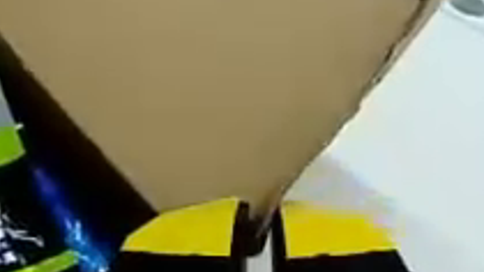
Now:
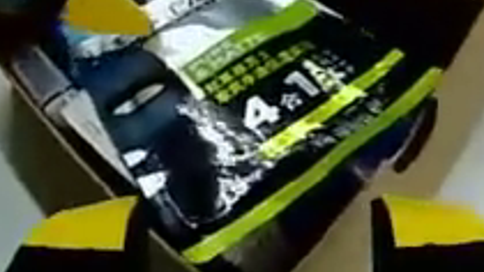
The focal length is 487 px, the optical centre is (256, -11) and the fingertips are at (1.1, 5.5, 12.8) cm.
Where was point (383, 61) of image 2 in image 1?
[50, 261]
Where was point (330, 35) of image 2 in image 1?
[21, 195]
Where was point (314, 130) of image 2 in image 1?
out of view
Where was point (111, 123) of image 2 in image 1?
out of view
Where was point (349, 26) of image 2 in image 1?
[44, 192]
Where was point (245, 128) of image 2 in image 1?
out of view
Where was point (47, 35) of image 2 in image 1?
out of view
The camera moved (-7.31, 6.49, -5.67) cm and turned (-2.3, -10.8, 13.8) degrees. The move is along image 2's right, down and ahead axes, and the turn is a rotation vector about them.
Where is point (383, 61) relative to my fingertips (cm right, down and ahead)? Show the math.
In image 1: (50, 261)
Lens distortion: too large to triangulate
Depth by eye: about 19.9 cm
Right of the camera: about 5.4 cm
Down from the camera: about 3.0 cm
Offset = (right, down, depth) - fingertips = (5.4, 3.0, 19.9) - (1.1, 5.5, 12.8) = (4.3, -2.5, 7.1) cm
Is that point where the fingertips would close? no
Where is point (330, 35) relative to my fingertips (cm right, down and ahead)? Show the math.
In image 1: (21, 195)
Lens distortion: too large to triangulate
Depth by eye: about 22.0 cm
Right of the camera = (x - centre x) * depth / focal length = (330 - 256) * 22.0 / 487 = 3.3 cm
Down from the camera = (y - centre y) * depth / focal length = (35 - (-11)) * 22.0 / 487 = 2.1 cm
Offset = (right, down, depth) - fingertips = (3.3, 2.1, 22.0) - (1.1, 5.5, 12.8) = (2.2, -3.4, 9.2) cm
Is that point where the fingertips would close? no
